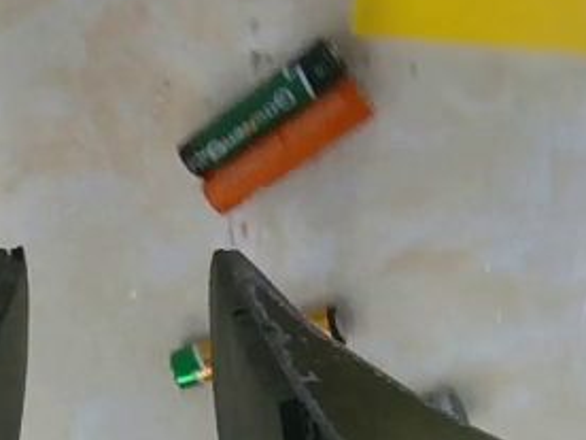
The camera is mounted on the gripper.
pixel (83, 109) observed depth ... 22 cm
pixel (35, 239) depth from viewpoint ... 23 cm
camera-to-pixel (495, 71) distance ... 21 cm
